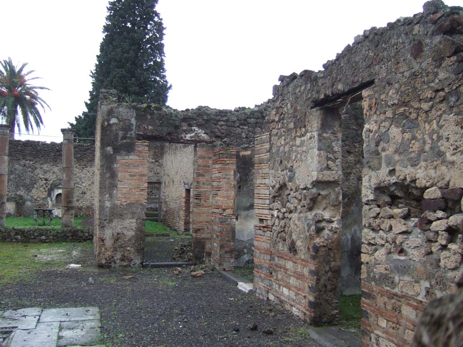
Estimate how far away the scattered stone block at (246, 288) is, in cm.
746.5
